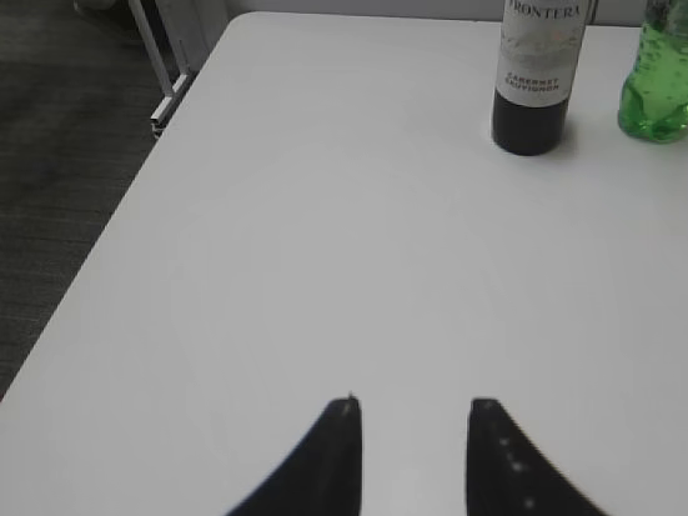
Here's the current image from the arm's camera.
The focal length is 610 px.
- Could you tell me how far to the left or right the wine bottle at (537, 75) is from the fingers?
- Right by 9.5 centimetres
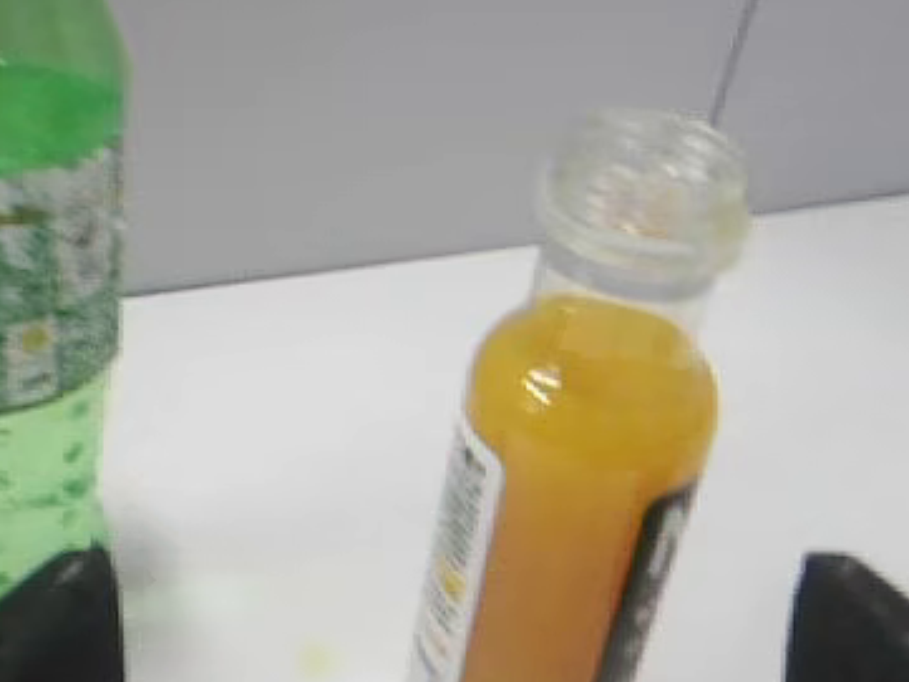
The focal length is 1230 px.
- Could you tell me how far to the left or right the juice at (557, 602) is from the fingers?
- Right by 2.3 centimetres
